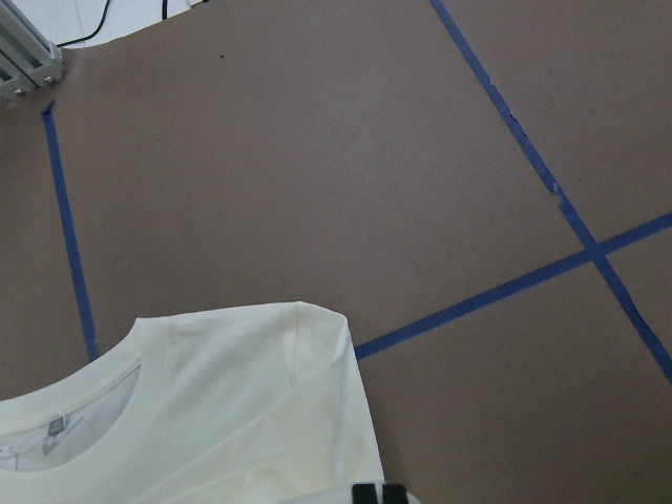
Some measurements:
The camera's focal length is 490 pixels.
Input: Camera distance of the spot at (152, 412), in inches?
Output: Roughly 14.5 in from the viewpoint.
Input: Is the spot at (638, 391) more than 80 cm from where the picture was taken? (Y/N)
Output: N
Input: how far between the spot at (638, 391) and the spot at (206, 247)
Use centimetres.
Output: They're about 34.4 cm apart.
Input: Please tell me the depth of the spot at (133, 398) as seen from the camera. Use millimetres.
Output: Its depth is about 375 mm.
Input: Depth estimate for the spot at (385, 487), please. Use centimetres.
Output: 16.3 cm.
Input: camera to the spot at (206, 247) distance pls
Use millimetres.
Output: It's roughly 415 mm from the lens.
